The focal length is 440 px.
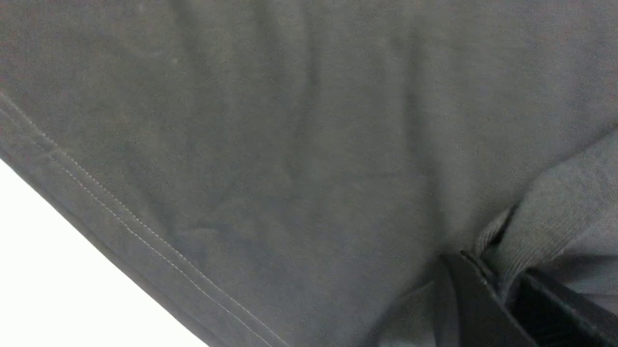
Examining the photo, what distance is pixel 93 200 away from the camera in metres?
0.222

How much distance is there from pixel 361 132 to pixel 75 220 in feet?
0.503

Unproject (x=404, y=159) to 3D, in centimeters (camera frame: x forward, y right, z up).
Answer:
(20.1, 4.3, 0.9)

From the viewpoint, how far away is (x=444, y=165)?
199 millimetres

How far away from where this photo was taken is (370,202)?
205mm

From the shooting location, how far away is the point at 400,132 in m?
0.199

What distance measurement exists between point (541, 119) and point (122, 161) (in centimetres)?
19.7

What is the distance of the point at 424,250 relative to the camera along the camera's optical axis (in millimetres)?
205

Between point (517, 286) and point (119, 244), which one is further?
point (119, 244)

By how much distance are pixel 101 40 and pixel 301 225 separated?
13.3 cm

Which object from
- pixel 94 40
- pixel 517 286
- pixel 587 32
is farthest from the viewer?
pixel 94 40

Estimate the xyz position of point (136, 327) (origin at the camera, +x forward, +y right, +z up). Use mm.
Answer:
(229, -91, -78)

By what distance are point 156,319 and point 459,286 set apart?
0.583ft

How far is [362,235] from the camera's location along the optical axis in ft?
0.680

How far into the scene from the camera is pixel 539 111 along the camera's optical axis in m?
0.190

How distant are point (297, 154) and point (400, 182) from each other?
0.163ft

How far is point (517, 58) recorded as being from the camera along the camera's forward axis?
0.189 m

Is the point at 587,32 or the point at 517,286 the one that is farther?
the point at 587,32

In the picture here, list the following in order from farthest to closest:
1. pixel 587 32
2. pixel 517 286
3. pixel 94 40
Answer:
pixel 94 40 → pixel 587 32 → pixel 517 286

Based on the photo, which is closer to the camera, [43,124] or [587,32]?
[587,32]

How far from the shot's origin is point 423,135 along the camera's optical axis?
0.650 feet

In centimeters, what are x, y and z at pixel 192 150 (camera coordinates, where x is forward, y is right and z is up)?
(21.2, -5.8, 1.4)

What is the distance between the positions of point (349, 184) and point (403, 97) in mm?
47
